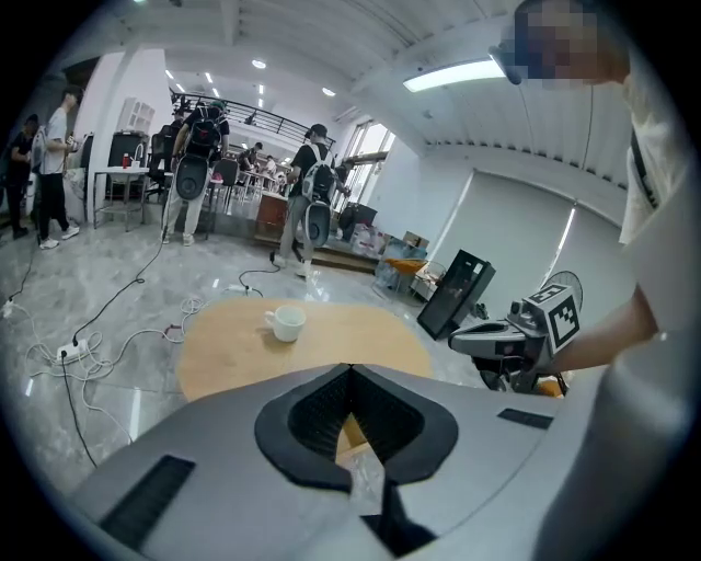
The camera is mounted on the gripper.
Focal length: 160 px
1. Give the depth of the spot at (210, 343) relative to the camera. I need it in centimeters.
38.8 centimeters
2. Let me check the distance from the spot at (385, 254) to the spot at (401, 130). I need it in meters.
2.582 meters
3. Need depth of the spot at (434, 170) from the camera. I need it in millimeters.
2911 millimeters
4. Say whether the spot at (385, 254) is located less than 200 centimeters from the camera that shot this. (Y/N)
N
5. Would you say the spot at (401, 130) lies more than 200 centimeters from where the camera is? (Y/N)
Y
